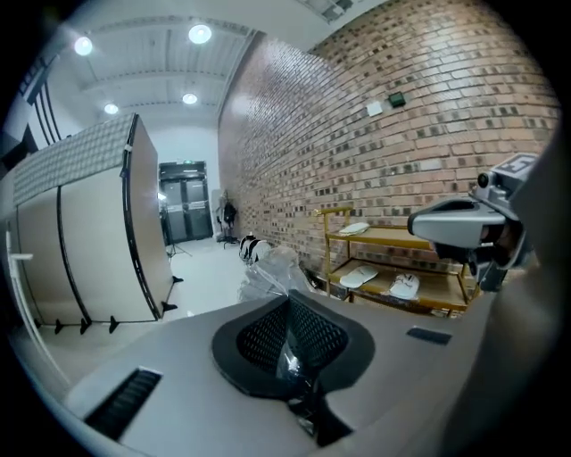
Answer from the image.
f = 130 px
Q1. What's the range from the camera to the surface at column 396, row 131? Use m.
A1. 0.5

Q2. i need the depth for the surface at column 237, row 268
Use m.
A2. 1.9

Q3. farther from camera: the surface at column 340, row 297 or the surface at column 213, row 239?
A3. surface at column 213, row 239

